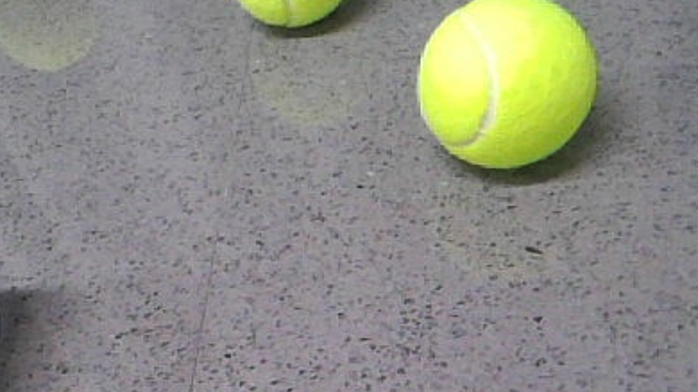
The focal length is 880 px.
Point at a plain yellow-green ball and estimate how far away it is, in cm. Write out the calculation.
Location: (507, 76)
Endpoints: (417, 80), (596, 80)
Apparent size = 596 - 417 = 179 px
Real size ≈ 6.6 cm
Distance = focal length * real size / apparent size = 880 * 6.6 / 179 = 32.4 cm
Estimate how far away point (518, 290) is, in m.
0.311
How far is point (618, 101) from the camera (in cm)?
37.8
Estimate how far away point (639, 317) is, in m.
0.294
